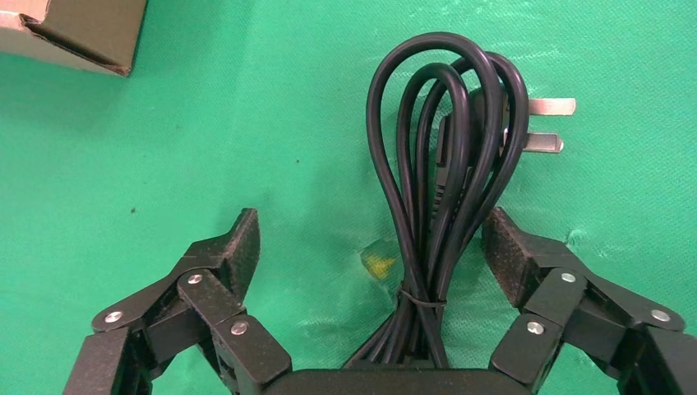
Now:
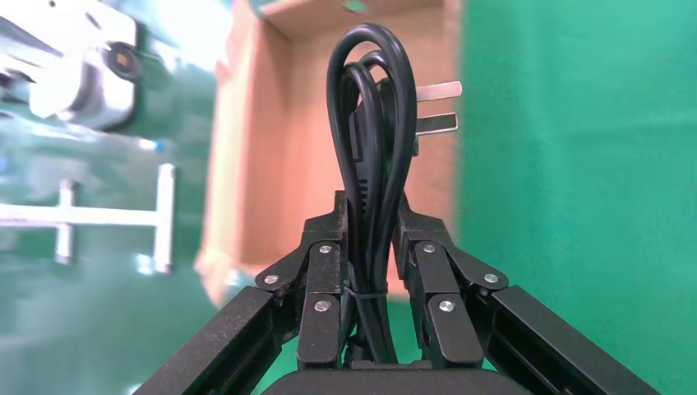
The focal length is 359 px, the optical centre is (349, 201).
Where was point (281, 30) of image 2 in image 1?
out of view
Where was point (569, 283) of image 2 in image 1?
[239, 48]
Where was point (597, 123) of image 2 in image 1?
out of view
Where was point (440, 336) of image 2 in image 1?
on the gripper
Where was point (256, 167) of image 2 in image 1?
out of view
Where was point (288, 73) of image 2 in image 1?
out of view
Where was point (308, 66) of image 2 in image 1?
out of view
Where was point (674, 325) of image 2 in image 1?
[324, 92]
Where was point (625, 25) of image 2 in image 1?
out of view
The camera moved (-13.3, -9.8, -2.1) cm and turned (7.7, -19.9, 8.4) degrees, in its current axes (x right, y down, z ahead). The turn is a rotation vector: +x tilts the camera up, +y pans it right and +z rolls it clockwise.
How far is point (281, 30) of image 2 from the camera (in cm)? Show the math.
In image 1: out of view, so can't triangulate
Depth ≈ 31.3 cm
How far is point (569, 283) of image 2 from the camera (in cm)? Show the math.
In image 1: (239, 48)
Lens distortion: small
Without the rotation = (239, 48) rotated by (-7.7, 19.9, -8.4) degrees = (353, 116)
Parallax in x = 353 − 569 = -216 px
Pixels from centre = 353 − 349 = 4 px
Depth = (focal length × move right − pixels from centre × move ahead) / parallax = (359 × (-13.3) − 4 × (-2.1)) / (-216) = (-4774.7 − (-8.4)) / (-216) = -4766.3 / (-216) = 22.1 cm
